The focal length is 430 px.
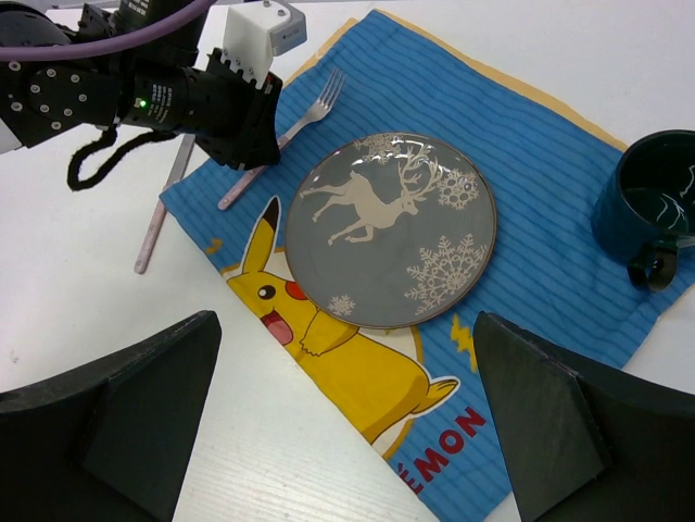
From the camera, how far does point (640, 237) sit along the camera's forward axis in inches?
12.82

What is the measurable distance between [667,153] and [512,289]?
16.4 centimetres

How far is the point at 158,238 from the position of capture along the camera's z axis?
0.519m

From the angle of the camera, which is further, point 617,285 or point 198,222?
point 198,222

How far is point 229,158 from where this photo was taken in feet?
1.361

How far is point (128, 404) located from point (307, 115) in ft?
1.570

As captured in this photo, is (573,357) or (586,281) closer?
(573,357)

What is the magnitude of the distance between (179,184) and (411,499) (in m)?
0.426

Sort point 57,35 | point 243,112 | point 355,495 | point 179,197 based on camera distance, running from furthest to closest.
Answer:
point 179,197 → point 243,112 → point 355,495 → point 57,35

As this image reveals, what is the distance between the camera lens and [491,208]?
0.407m

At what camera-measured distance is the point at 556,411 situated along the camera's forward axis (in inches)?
3.47

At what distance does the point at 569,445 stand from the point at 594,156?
1.342ft

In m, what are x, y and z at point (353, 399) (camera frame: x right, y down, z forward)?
(0.009, 0.129, 0.395)

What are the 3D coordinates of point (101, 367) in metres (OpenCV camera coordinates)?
(-0.053, 0.024, 0.093)

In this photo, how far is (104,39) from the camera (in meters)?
0.295

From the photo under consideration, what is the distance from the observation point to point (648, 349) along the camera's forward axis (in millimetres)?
350

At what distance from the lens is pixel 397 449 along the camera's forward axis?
370mm

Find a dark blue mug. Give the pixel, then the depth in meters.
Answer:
[652, 207], 0.383 meters
